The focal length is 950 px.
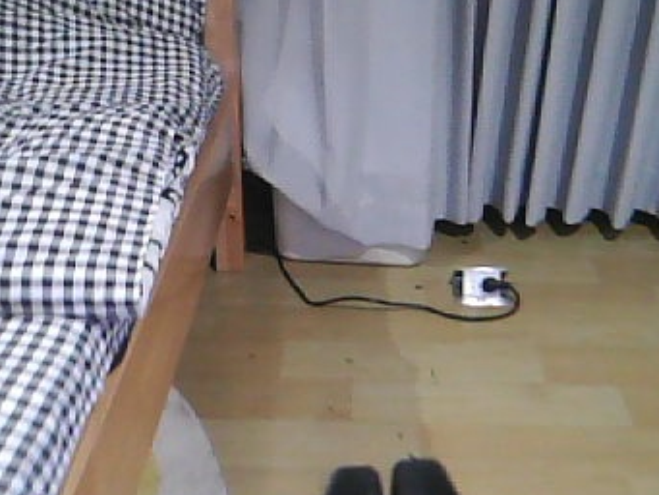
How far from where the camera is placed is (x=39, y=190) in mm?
1067

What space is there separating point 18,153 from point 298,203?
34.57 inches

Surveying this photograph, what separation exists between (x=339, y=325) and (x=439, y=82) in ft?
1.781

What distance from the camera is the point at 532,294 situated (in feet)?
6.594

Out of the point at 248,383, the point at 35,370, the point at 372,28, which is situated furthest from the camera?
the point at 372,28

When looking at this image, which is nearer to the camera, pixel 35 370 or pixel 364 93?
pixel 35 370

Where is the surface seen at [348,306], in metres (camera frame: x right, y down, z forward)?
(0.039, 0.121, 1.955)

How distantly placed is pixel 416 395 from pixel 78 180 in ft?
2.636

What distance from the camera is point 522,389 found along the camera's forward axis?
67.16 inches

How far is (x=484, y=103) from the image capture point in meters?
2.081

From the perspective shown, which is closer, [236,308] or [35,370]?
[35,370]

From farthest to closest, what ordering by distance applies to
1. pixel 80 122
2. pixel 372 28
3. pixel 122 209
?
pixel 372 28, pixel 80 122, pixel 122 209

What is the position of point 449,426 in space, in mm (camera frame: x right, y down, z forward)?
(203, 305, 1610)

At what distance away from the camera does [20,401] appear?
2.851 ft

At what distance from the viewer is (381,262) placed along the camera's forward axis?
82.64 inches

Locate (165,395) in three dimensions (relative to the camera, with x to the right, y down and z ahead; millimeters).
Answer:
(-216, 196, 1269)

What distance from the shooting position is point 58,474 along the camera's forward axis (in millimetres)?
861

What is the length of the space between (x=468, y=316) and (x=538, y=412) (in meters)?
0.326

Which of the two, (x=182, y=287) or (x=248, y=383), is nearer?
(x=182, y=287)

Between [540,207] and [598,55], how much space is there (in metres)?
0.360

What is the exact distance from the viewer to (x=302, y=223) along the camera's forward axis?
2.058 m

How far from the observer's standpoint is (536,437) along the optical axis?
1.586 meters

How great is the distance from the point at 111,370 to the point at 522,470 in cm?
74.4
